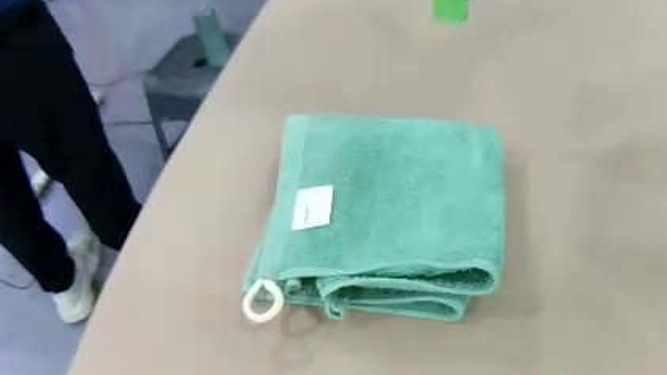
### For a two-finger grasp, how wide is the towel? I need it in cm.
The width across the towel works out to 17.6 centimeters.

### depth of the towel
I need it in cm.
From the viewpoint of this photo, the towel is 40.8 centimeters away.

